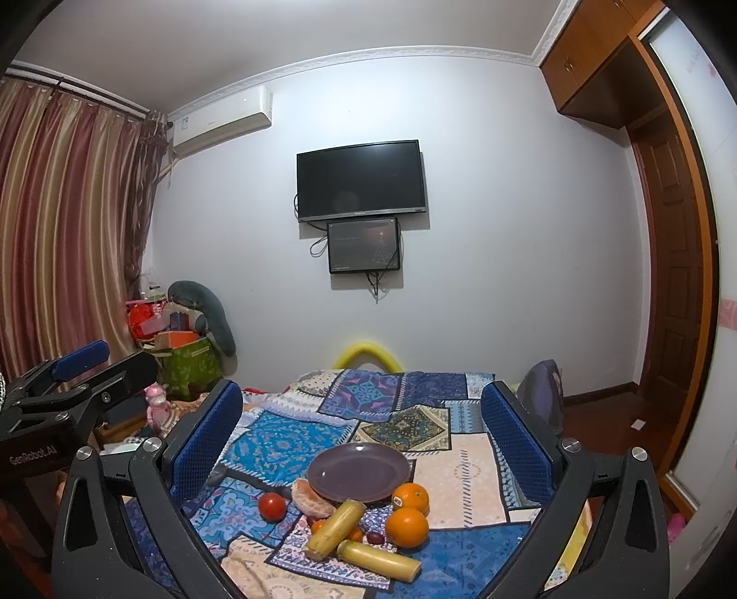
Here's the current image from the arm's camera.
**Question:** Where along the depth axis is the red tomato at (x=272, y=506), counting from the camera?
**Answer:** 1.2 feet

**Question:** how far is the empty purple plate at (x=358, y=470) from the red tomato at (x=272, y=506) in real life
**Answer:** 0.6 feet

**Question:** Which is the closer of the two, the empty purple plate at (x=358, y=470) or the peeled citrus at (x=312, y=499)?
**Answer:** the peeled citrus

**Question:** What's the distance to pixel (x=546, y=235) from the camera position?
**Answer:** 4.6 feet

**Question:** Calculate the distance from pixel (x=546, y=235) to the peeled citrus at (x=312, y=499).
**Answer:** 5.7 feet

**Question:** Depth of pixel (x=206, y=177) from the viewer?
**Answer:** 5.6 feet

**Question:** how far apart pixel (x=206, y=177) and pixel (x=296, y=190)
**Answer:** 2.6 feet

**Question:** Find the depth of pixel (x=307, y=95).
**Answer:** 5.0 feet

